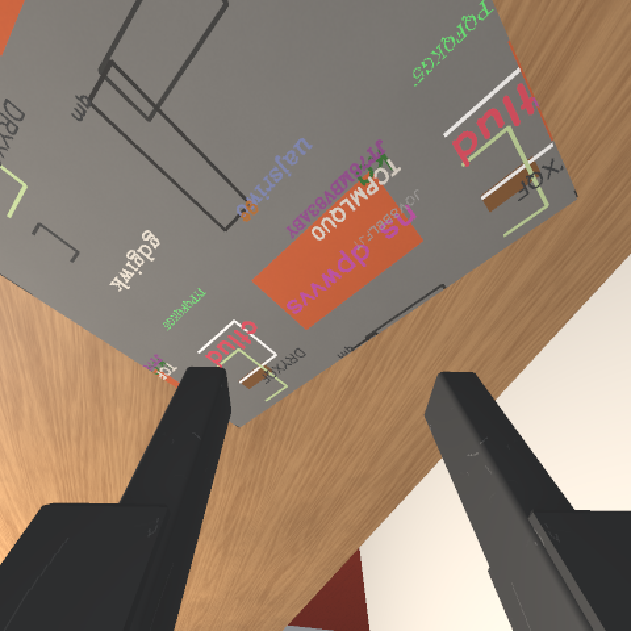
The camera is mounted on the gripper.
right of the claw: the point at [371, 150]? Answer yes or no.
yes
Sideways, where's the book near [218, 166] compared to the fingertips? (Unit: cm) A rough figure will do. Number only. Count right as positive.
-3
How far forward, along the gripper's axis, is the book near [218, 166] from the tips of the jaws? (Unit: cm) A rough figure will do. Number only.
3
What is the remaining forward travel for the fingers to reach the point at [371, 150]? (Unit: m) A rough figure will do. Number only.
0.03
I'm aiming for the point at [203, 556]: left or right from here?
left
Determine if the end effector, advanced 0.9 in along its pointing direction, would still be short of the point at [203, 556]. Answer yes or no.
yes
